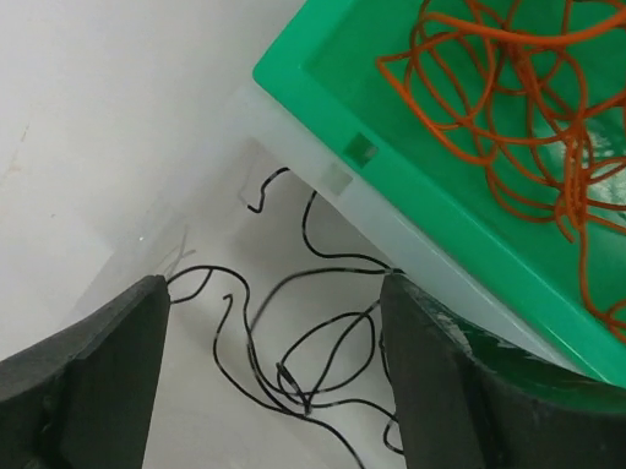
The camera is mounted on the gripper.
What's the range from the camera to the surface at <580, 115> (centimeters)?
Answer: 18.5 centimeters
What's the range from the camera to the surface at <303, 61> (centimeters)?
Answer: 13.3 centimeters
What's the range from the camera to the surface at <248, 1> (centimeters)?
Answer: 20.8 centimeters
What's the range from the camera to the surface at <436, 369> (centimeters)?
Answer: 10.4 centimeters
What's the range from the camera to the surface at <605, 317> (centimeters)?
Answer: 19.1 centimeters
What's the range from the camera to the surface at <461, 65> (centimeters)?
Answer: 19.2 centimeters
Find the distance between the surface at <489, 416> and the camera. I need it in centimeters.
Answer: 7.9 centimeters
